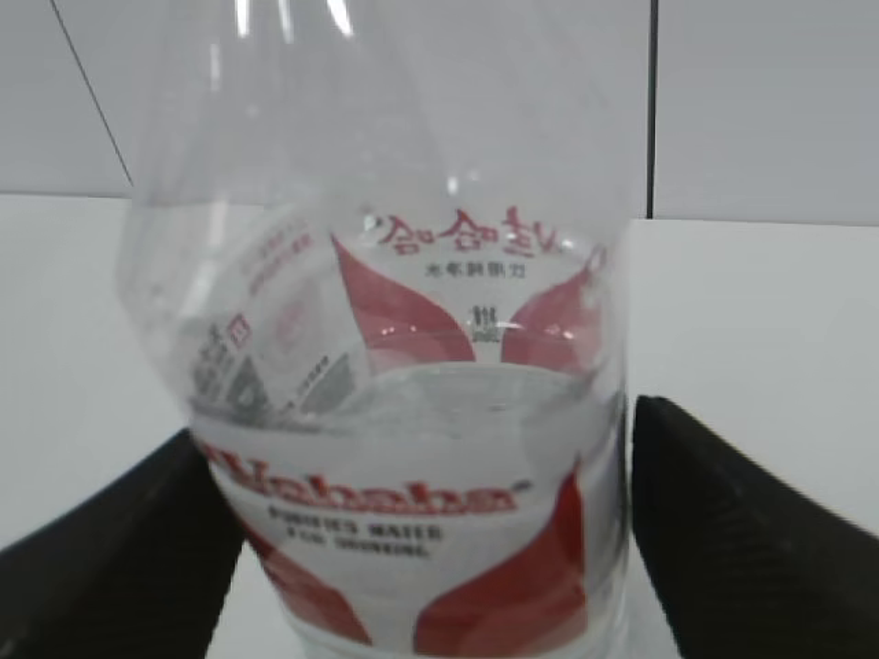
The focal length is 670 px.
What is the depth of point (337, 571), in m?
0.091
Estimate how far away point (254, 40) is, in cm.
41.6
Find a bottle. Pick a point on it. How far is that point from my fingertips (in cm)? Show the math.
Where the fingertips would meet: at (436, 445), depth: about 12.1 cm
Bottle: at (322, 168), depth: about 45.5 cm
Ahead = object depth - fingertip depth = 45.5 - 12.1 = 33.4 cm
Right of the fingertips: about -8.0 cm
Down from the fingertips: about -11.7 cm
Straight-line distance = sqrt(ahead^2 + right^2 + down^2) = sqrt(33.4^2 + (-8.0)^2 + (-11.7)^2) = 36.3 cm
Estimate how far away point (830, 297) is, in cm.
31.3
